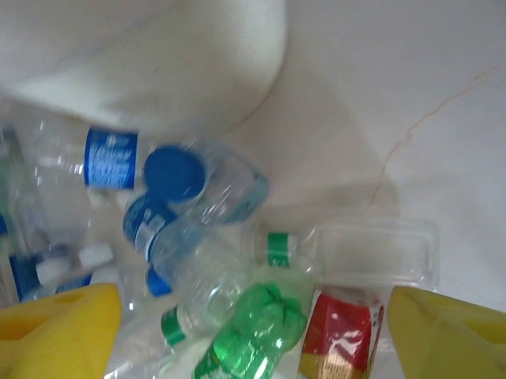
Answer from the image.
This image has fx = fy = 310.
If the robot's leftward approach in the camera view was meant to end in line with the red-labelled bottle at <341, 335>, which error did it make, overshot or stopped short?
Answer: Overshot.
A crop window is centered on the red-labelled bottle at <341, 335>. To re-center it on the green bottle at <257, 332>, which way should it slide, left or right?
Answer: Left.
